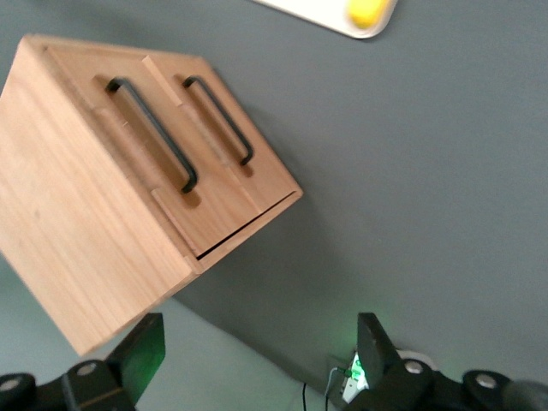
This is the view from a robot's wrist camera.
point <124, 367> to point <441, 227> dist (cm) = 57.0
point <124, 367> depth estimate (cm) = 10.8
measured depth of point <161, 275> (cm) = 38.8
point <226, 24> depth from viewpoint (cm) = 60.7
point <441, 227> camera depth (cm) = 57.0
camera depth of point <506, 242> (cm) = 53.5
